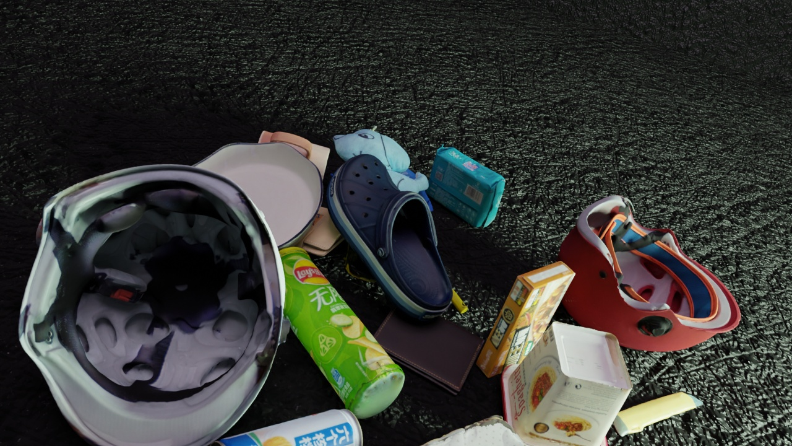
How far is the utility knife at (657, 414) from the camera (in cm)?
70.0
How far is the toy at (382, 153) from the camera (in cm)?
88.1
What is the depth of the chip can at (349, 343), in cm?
64.6
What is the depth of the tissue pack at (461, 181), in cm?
94.4
